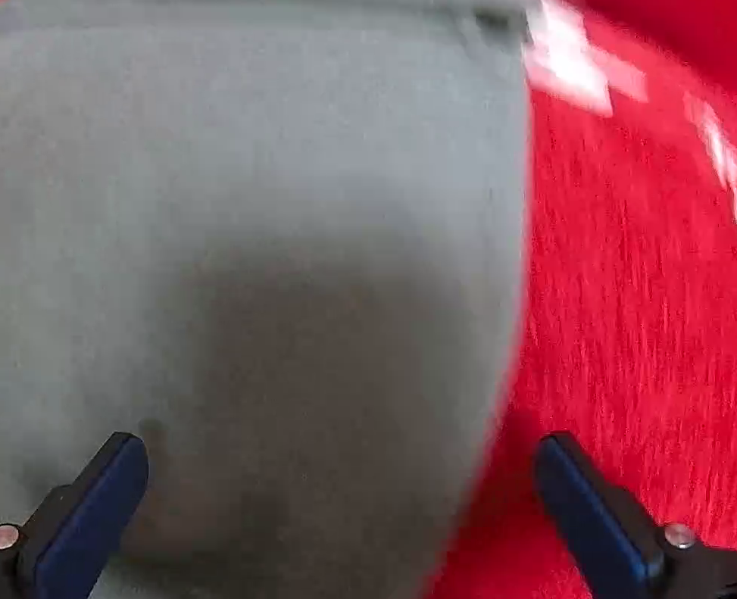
Prompt: Of pixel (x=370, y=391) and pixel (x=548, y=281), which sits deeper in the scene?
Response: pixel (x=548, y=281)

Prompt: Of pixel (x=628, y=597) and pixel (x=670, y=29), which sits deeper in the scene?
Response: pixel (x=670, y=29)

Prompt: Of pixel (x=660, y=538) and pixel (x=613, y=337), which sits deeper in the scene?
Response: pixel (x=613, y=337)

